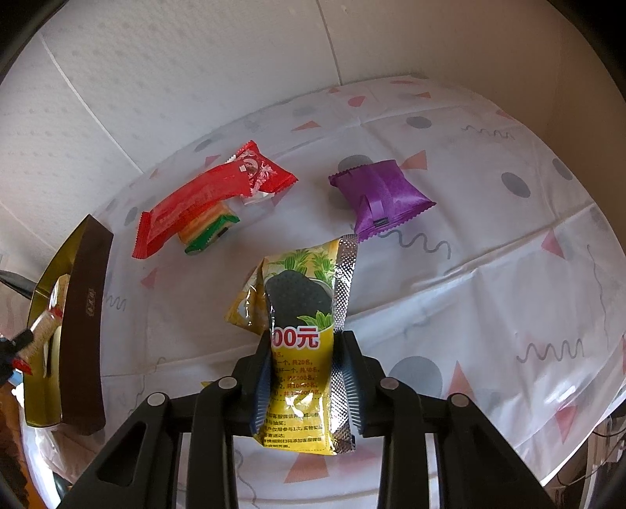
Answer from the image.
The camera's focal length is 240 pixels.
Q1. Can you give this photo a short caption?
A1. A black gripper reaches for snack packets on a tablecloth printed with shapes.

Q2. Need depth of the spot at (x=328, y=424) from the camera.
A2. Roughly 92 millimeters from the viewpoint.

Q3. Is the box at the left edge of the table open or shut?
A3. Open

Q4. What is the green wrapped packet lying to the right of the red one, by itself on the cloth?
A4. It's purple, not green.

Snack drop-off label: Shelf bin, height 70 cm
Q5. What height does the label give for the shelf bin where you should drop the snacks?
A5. 70 cm

